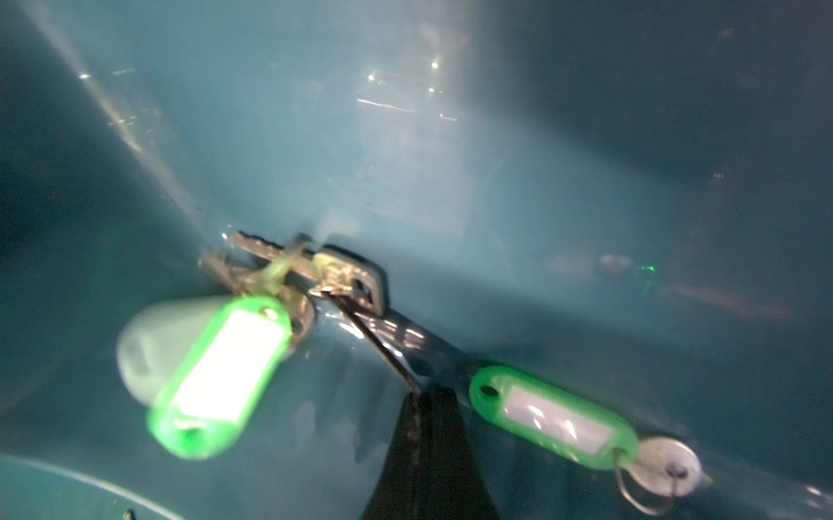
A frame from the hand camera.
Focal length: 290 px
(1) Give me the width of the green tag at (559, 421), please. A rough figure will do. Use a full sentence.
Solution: The real width of the green tag at (559, 421) is roughly 20 millimeters.
